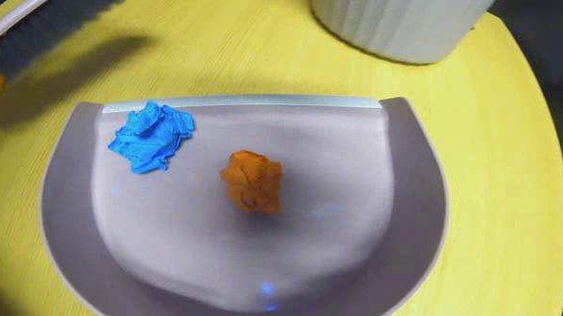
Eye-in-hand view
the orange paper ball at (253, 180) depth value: 7 inches.
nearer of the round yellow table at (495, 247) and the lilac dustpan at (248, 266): The lilac dustpan.
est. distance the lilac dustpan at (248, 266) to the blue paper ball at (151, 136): 4 inches.
